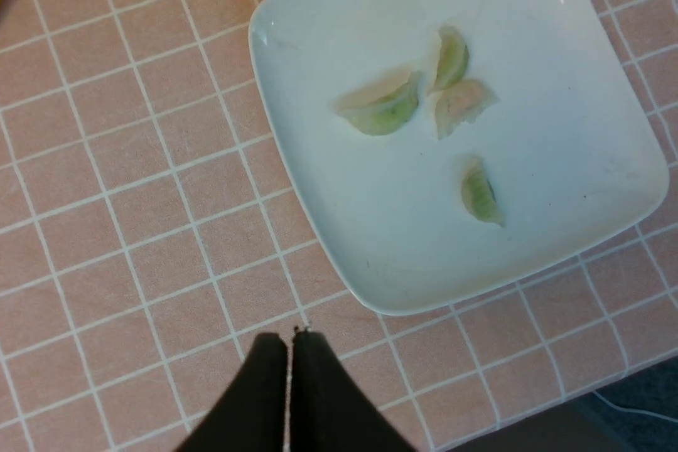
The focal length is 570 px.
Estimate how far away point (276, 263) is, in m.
0.380
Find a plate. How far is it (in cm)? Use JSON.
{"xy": [562, 139], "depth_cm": 39.4}
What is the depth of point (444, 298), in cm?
36.9
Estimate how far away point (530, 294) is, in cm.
38.6
